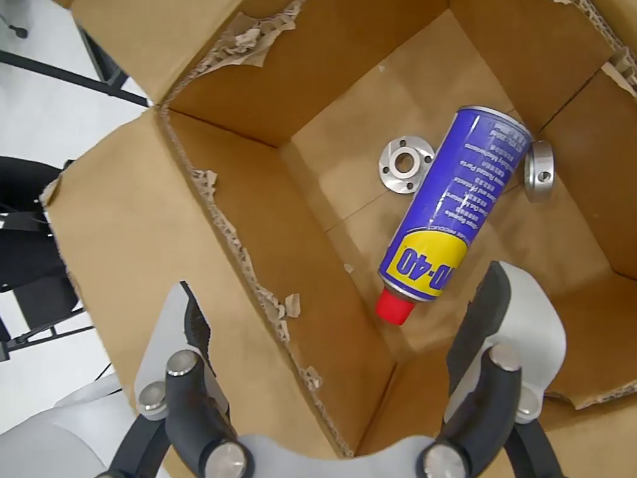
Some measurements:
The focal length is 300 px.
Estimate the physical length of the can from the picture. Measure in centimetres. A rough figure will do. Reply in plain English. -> 20 centimeters or so.
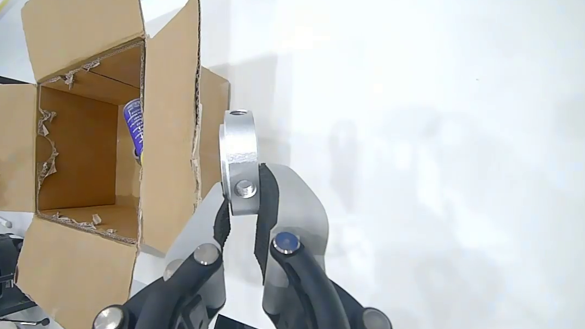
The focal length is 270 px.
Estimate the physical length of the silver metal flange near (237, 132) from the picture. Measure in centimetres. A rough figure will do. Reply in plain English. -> 5 centimeters or so.
